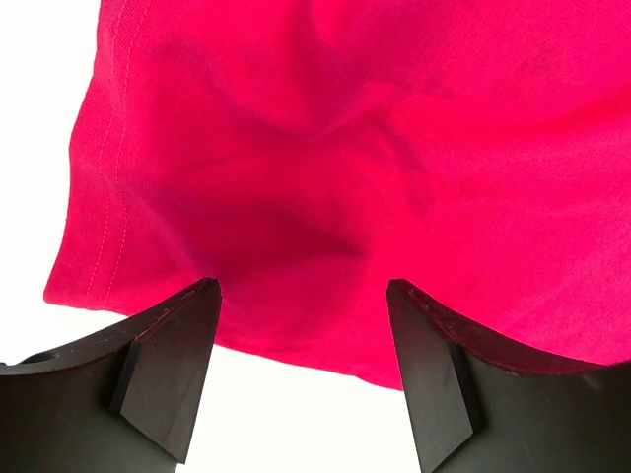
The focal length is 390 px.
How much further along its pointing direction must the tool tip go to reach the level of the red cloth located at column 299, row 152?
3.1 centimetres
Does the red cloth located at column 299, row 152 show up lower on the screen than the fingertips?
No
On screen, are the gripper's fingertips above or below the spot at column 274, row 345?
Above
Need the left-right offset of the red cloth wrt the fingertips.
Left 0.1 centimetres
